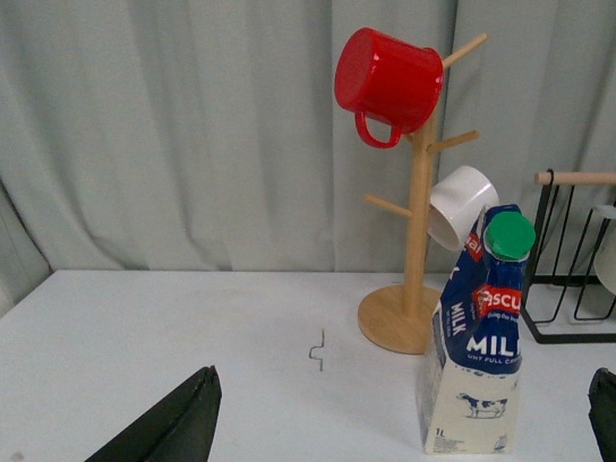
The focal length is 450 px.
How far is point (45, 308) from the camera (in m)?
0.562
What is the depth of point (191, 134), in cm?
51.2
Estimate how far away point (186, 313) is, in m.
0.557
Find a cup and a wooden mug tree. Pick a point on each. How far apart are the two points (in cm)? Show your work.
Cup: at (390, 79), depth ~ 35.2 cm
Wooden mug tree: at (394, 314), depth ~ 52.8 cm
Gap in the image plane ~ 19.9 cm
Depth gap = 52.8 - 35.2 = 17.6 cm
Straight-line distance = sqrt(gap in the image plane**2 + depth gap**2) = sqrt(19.9**2 + 17.6**2) = 26.6 cm
